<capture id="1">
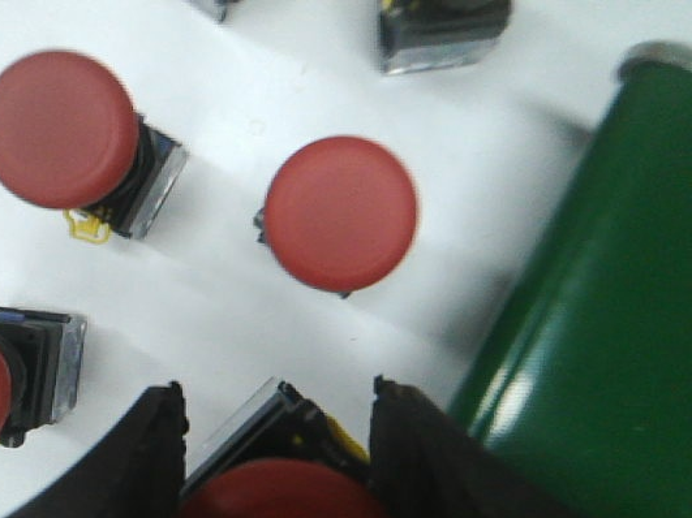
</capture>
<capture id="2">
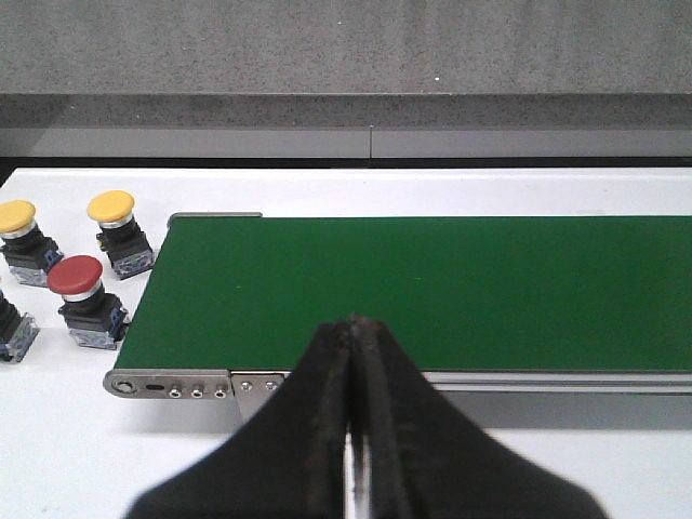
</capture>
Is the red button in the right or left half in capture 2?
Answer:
Left.
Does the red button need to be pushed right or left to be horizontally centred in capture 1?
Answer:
Right.
